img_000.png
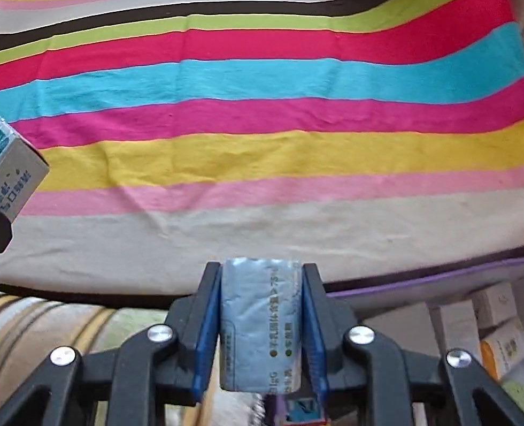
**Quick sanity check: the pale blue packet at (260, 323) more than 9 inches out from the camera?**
no

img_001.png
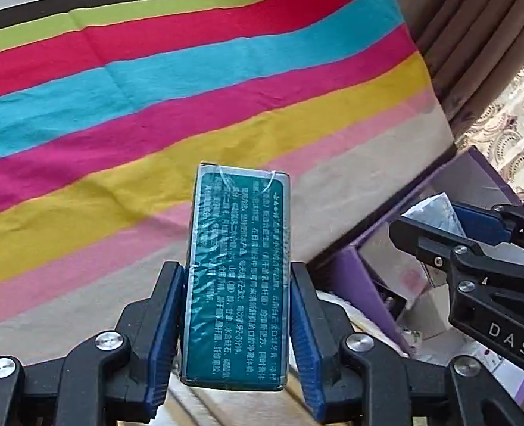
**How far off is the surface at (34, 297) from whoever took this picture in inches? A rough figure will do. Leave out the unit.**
7

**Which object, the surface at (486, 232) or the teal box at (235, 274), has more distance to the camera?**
surface at (486, 232)

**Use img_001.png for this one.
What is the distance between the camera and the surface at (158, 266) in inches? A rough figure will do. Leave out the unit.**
9

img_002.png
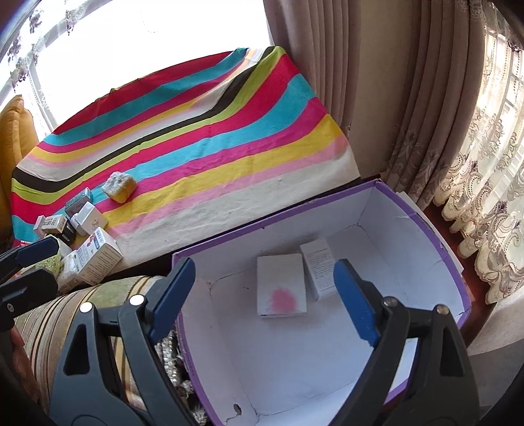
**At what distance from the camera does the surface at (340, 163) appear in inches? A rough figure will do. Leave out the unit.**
11

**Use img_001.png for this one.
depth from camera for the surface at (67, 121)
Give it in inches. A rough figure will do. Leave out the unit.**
9

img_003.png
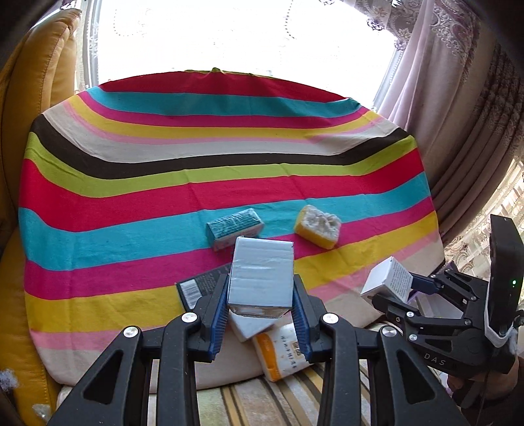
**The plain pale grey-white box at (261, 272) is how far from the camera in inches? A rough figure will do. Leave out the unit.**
4

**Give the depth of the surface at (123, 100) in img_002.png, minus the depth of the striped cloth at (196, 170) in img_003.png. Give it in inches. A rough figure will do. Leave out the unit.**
6

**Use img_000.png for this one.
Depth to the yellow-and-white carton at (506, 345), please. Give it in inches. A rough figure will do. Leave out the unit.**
10

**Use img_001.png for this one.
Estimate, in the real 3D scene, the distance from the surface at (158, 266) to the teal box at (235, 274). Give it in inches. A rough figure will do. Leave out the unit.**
5

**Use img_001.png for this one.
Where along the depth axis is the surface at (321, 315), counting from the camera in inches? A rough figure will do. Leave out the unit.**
4

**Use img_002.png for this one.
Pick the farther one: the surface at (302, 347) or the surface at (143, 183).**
surface at (143, 183)

